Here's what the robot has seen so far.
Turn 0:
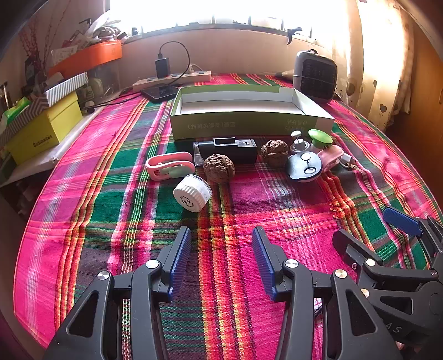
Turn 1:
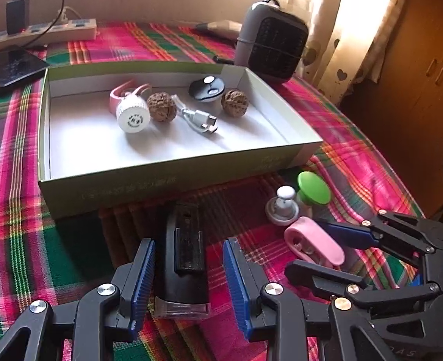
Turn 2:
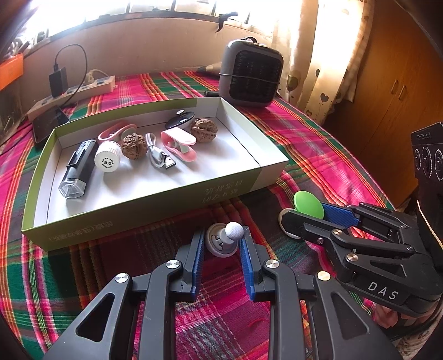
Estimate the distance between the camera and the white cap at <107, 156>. 130 mm, roughly.
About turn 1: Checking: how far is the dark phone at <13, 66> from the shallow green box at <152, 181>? Looks like 266 mm.
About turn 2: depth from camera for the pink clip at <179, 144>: Approximately 166 mm.
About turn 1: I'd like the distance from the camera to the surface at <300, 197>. It's roughly 171 mm from the lens.
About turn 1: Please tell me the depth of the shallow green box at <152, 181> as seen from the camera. Estimated at 132 mm.
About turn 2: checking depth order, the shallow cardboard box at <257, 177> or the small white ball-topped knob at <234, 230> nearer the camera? The small white ball-topped knob is closer.
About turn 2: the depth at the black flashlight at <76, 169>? Depth: 112 mm.
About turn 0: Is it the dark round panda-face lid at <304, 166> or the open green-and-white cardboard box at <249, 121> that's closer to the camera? The nearer one is the dark round panda-face lid.
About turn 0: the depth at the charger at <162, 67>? About 409 mm from the camera.
